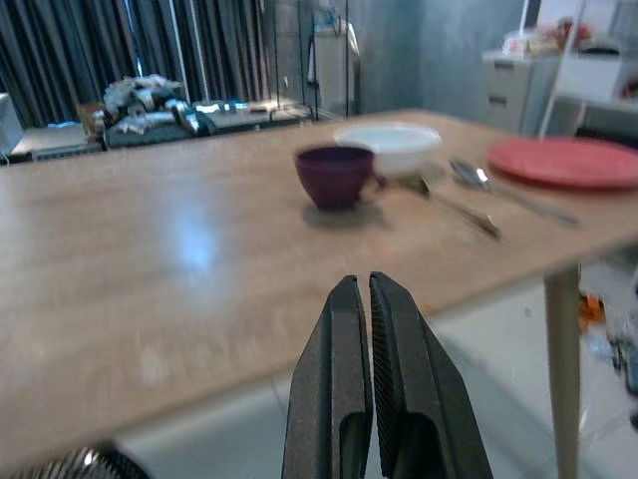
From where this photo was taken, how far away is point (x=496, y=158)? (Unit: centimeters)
about 61.5 centimeters
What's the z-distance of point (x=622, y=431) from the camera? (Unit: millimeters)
about 1016 millimeters
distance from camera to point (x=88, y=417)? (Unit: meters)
about 0.240 meters
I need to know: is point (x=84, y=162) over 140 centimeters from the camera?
no
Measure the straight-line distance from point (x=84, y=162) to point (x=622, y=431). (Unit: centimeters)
about 138.6 centimeters
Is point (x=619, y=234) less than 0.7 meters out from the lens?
yes
